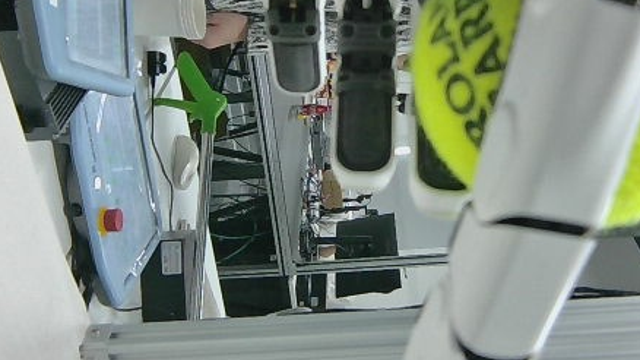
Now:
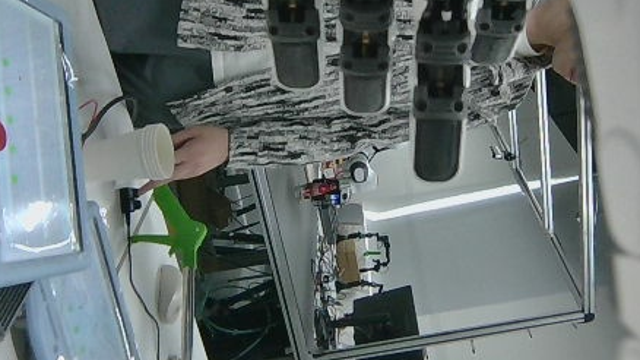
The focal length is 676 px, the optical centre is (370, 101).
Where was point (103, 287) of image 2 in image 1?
[132, 131]
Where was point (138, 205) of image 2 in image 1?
[163, 70]
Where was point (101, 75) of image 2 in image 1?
out of view
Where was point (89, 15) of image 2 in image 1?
out of view
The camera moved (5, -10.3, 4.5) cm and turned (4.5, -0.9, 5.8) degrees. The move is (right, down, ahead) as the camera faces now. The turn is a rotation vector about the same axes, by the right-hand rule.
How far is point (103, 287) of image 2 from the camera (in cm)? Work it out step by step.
In image 1: (132, 131)
Lens distortion: small
Corrected for the turn = (132, 131) rotated by (-4.5, 0.9, -5.8) degrees = (149, 208)
Disparity in y = 208 - 287 = -79 px
Pixels from centre = 208 - 101 = 107 px
Depth = (focal length * move down - pixels from centre * move ahead) / disparity = (676 * (-10.3) - 107 * 4.5) / (-79) = (-6962.8 - 481.5) / (-79) = -7444.3 / (-79) = 94.2 cm
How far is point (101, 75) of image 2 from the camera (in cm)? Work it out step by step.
In image 1: out of view, so can't triangulate
Estimated depth ≈ 110.3 cm
